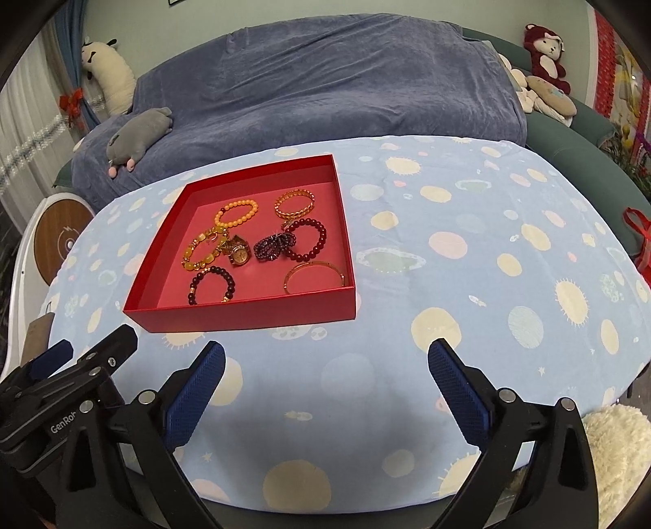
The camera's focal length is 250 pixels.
1. Find the real distance, not the image one, between the point at x=507, y=94 and the point at x=212, y=381. Use meters. Round it. Leave out the unit.
1.49
2. distance from the point at x=499, y=348 to the point at x=370, y=474 in meters? Round it. Leave out the unit.
0.15
3. How far away does the point at x=528, y=178 sit from the point where this was shot in meters? Round it. Leave out the unit.
0.35
4. Of the point at x=370, y=474 and the point at x=499, y=348, which has the smaller depth?
point at x=370, y=474
5. Estimate depth: the point at x=212, y=381. Use meters. Round it. Leave out the unit.
0.09
6. Distance of the point at x=254, y=293 from the lens in meters? Round it. Leave out the unit.
0.26
7. Estimate the distance from the camera to the point at x=507, y=94. Use meters. Round it. Leave out the unit.
0.76
8. Roughly how far is the point at x=445, y=204 from the point at x=528, y=178 in the actual scene in meters? Round it. Leave out the unit.
0.25
